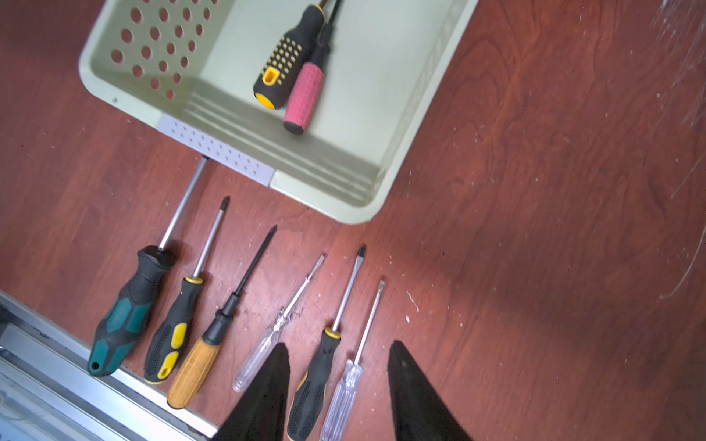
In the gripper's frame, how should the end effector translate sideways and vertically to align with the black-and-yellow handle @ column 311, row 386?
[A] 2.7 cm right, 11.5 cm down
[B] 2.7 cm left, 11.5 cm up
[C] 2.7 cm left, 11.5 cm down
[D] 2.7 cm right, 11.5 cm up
C
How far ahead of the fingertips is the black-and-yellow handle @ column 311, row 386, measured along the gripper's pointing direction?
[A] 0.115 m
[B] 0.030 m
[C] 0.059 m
C
